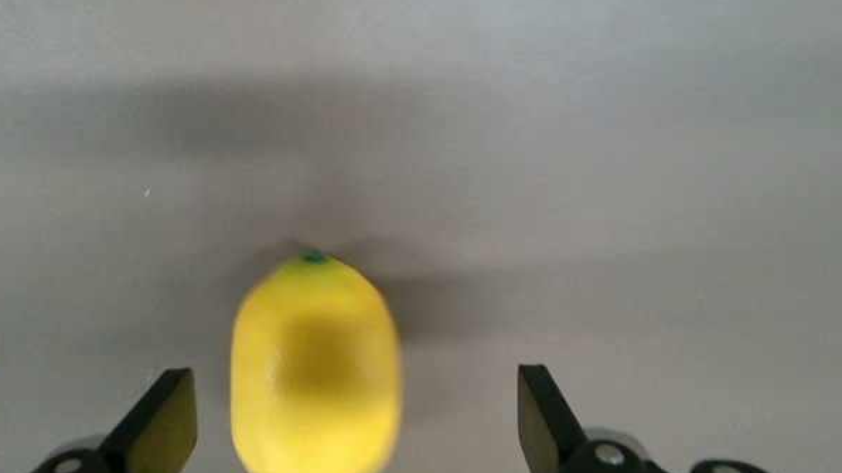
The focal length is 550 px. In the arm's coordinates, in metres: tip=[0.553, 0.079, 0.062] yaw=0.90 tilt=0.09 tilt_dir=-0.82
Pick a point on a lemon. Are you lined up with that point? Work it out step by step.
Lemon: pixel (314, 340)
Going straight down, the gripper lands at: (361, 334)
Offset right in the picture ≈ -0.015 m
Offset up in the picture ≈ 0.001 m
Picture right, in the arm's axes = (cos(yaw), sin(yaw)) = (cos(0.90), sin(0.90)) = (0.622, 0.783)
Picture up, in the arm's axes = (-sin(yaw), cos(yaw)) = (-0.783, 0.622)
Move = offset right * picture right + offset up * picture up = -0.015 * (0.622, 0.783) + 0.001 * (-0.783, 0.622) = (-0.010, -0.011) m
Goal = tip + move = (0.553, 0.079) + (-0.010, -0.011) = (0.543, 0.068) m
Distance to move = sqrt((-0.010)^2 + (-0.011)^2) = 0.015 m
Lined up (within 0.02 m)? 0.015 < 0.02, so yes
